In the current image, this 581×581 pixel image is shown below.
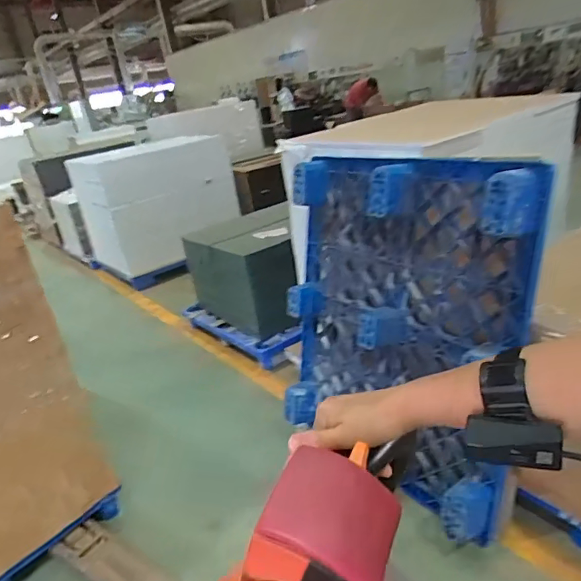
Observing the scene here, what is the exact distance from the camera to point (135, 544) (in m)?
1.652

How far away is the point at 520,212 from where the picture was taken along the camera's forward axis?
1272mm

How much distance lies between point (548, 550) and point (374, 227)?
1.126 m

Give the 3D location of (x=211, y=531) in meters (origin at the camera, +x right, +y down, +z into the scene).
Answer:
(-0.281, 0.859, 1.775)

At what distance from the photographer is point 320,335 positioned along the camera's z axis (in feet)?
6.840

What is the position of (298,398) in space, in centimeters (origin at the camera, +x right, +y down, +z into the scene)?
(3.1, 44.7, 205.9)

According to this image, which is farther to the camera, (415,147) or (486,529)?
(415,147)

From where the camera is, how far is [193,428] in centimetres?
222.3

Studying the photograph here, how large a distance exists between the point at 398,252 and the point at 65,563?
152.1cm

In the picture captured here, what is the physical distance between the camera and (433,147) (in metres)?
1.650

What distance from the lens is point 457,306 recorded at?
1560mm

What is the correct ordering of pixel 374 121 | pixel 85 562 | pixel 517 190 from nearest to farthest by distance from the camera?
pixel 517 190
pixel 85 562
pixel 374 121

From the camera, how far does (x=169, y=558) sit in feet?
5.425

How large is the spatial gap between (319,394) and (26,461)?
1079mm

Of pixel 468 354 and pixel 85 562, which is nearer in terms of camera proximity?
pixel 468 354

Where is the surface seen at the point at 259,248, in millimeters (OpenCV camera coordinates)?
(-163, -218, 2583)

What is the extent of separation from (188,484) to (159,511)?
20.0 cm

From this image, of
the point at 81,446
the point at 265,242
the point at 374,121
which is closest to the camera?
the point at 81,446

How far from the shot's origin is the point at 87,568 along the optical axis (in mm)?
1603

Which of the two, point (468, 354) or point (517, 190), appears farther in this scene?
point (468, 354)

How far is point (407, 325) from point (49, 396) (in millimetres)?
1248

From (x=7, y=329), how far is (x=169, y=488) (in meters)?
0.854

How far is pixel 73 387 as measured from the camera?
1.791 meters
